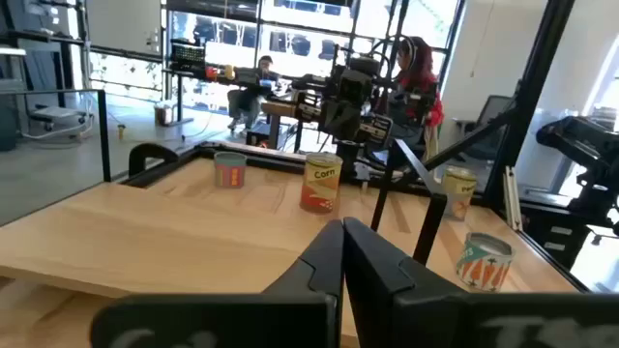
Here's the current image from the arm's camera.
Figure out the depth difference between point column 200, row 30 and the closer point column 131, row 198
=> 3.40 m
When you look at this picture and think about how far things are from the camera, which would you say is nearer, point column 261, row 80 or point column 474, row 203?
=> point column 474, row 203
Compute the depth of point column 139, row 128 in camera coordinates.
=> 3.70 m
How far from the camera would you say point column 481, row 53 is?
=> 3.83 m
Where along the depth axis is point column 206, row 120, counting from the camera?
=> 4.15 m
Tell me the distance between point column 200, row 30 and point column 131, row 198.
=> 4.03 m
